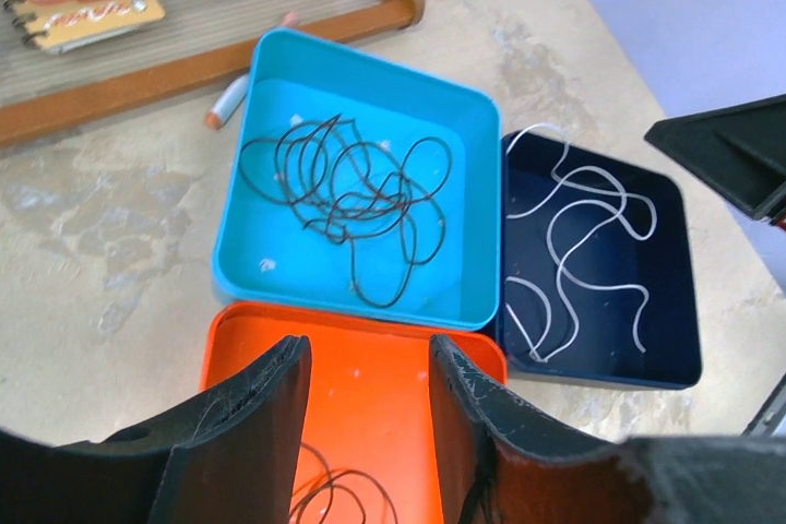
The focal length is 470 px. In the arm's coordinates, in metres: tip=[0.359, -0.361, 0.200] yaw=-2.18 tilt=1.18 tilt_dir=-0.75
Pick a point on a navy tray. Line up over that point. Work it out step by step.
Navy tray: pixel (615, 259)
Where the gripper would land: (287, 387)
Offset right in the picture ~ 0.292 m
Offset up in the picture ~ 0.125 m
Picture right, in the arm's axes = (cos(yaw), sin(yaw)) = (cos(-2.18), sin(-2.18)) = (-0.572, -0.820)
Picture up, in the arm's axes = (-sin(yaw), cos(yaw)) = (0.820, -0.572)
Move = offset right * picture right + offset up * picture up = 0.292 * (-0.572, -0.820) + 0.125 * (0.820, -0.572) = (-0.065, -0.311) m
Goal = tip + move = (0.359, -0.361) + (-0.065, -0.311) = (0.294, -0.672) m
Distance to move = sqrt((-0.065)**2 + (-0.311)**2) = 0.318 m
Already lined up (within 0.02 m)? 0.318 >= 0.02, so no
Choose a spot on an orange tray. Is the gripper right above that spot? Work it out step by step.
Orange tray: pixel (367, 417)
Where the gripper would land: (287, 387)
Offset right in the picture ~ 0.056 m
Offset up in the picture ~ -0.019 m
Picture right, in the arm's axes = (cos(yaw), sin(yaw)) = (cos(-2.18), sin(-2.18)) = (-0.572, -0.820)
Picture up, in the arm's axes = (-sin(yaw), cos(yaw)) = (0.820, -0.572)
Move = offset right * picture right + offset up * picture up = 0.056 * (-0.572, -0.820) + (-0.019) * (0.820, -0.572) = (-0.048, -0.035) m
Goal = tip + move = (0.359, -0.361) + (-0.048, -0.035) = (0.311, -0.396) m
Distance to move = sqrt((-0.048)**2 + (-0.035)**2) = 0.059 m
Lined up (within 0.02 m)? 0.059 >= 0.02, so no
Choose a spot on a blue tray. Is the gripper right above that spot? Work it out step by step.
Blue tray: pixel (319, 81)
Where the gripper would land: (287, 387)
Offset right in the picture ~ 0.003 m
Offset up in the picture ~ 0.228 m
Picture right, in the arm's axes = (cos(yaw), sin(yaw)) = (cos(-2.18), sin(-2.18)) = (-0.572, -0.820)
Picture up, in the arm's axes = (-sin(yaw), cos(yaw)) = (0.820, -0.572)
Move = offset right * picture right + offset up * picture up = 0.003 * (-0.572, -0.820) + 0.228 * (0.820, -0.572) = (0.185, -0.133) m
Goal = tip + move = (0.359, -0.361) + (0.185, -0.133) = (0.544, -0.494) m
Distance to move = sqrt(0.185**2 + (-0.133)**2) = 0.228 m
Lined up (within 0.02 m)? 0.228 >= 0.02, so no
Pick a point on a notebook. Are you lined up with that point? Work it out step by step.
Notebook: pixel (62, 24)
Where the gripper would land: (287, 387)
Offset right in the picture ~ -0.161 m
Offset up in the picture ~ 0.212 m
Picture right, in the arm's axes = (cos(yaw), sin(yaw)) = (cos(-2.18), sin(-2.18)) = (-0.572, -0.820)
Picture up, in the arm's axes = (-sin(yaw), cos(yaw)) = (0.820, -0.572)
Move = offset right * picture right + offset up * picture up = -0.161 * (-0.572, -0.820) + 0.212 * (0.820, -0.572) = (0.266, 0.011) m
Goal = tip + move = (0.359, -0.361) + (0.266, 0.011) = (0.625, -0.350) m
Distance to move = sqrt(0.266**2 + 0.011**2) = 0.266 m
Lined up (within 0.02 m)? 0.266 >= 0.02, so no
